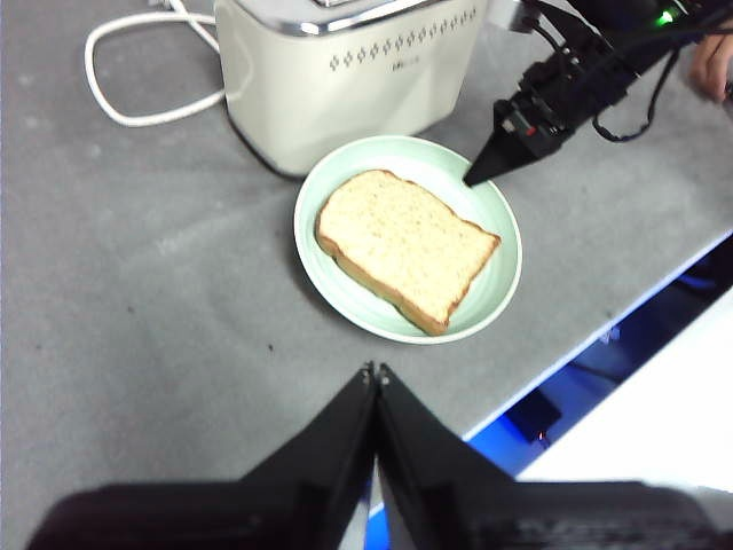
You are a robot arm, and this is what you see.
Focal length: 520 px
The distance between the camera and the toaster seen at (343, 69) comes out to 43.6 centimeters.
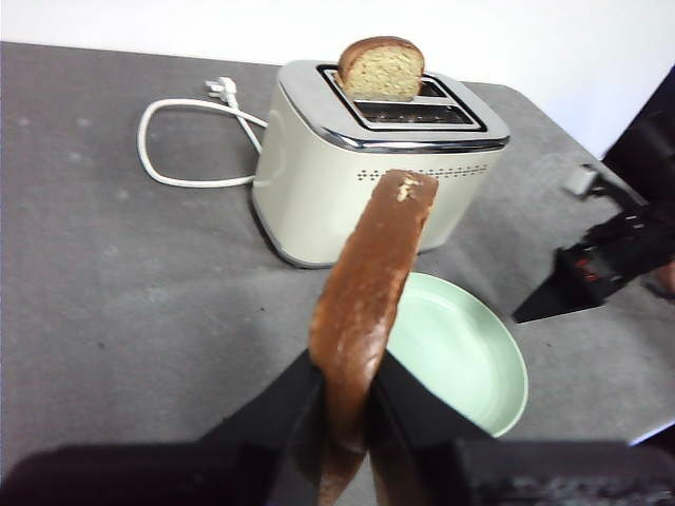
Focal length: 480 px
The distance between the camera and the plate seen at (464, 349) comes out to 52.3 centimeters.
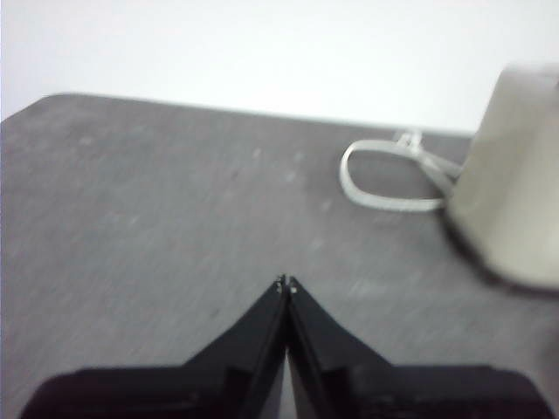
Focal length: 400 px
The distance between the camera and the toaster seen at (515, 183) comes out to 35.7 centimeters.
